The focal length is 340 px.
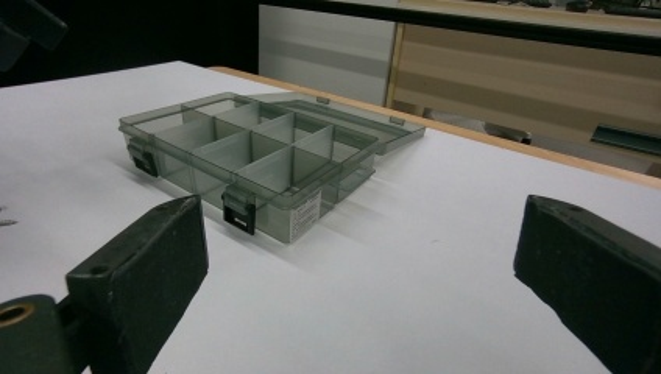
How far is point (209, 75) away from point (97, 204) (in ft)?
1.506

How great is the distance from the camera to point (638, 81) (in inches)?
41.15

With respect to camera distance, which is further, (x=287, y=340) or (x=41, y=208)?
(x=41, y=208)

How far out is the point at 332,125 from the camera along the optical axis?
0.388 metres

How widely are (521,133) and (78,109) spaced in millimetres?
1372

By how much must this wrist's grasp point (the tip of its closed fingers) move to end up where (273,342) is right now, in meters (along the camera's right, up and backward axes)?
(-0.042, -0.085, -0.091)

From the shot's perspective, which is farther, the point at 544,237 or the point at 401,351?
the point at 401,351

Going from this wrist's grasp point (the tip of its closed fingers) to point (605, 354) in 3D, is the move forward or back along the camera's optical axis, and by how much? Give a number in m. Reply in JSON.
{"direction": "back", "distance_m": 0.041}

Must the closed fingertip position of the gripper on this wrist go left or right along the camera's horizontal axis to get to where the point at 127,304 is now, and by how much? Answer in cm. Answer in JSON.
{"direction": "left", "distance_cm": 4.4}

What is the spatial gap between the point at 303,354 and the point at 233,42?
1.374 m

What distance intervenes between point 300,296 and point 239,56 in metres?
1.357

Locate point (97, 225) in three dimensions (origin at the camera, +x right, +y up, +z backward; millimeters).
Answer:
(-194, -31, -281)

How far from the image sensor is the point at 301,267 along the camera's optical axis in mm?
258

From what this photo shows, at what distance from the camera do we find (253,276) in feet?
0.809

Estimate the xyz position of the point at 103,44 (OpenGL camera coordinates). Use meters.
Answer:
(-0.642, 0.409, -0.955)

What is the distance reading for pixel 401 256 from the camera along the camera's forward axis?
27.7 cm

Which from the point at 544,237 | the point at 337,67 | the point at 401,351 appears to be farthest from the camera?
the point at 337,67

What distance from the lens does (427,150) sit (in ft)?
1.506

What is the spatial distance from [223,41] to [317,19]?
0.441 meters

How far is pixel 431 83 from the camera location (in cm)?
135.7

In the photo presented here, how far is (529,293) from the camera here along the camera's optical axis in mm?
251

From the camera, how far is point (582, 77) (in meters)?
1.107

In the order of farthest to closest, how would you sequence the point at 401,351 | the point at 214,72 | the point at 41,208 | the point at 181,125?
the point at 214,72, the point at 181,125, the point at 41,208, the point at 401,351

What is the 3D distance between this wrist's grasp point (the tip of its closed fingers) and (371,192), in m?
0.248

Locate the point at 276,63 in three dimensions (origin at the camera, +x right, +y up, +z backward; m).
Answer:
(-0.262, 0.626, -1.693)

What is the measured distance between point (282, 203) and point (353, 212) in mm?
85

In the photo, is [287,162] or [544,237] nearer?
[544,237]
